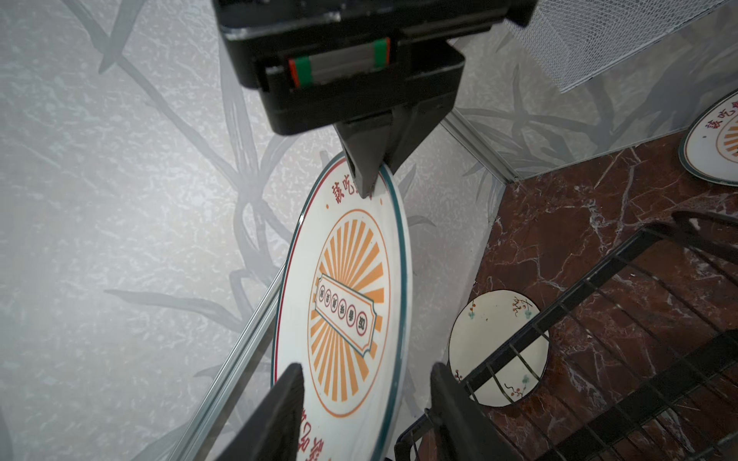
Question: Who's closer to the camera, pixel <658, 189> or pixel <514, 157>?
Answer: pixel <658, 189>

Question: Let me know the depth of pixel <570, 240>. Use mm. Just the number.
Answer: 475

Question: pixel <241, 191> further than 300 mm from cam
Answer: yes

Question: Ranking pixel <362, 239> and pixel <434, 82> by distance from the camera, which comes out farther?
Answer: pixel <362, 239>

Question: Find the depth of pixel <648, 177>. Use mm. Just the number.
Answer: 423

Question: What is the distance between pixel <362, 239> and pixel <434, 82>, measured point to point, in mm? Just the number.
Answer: 99

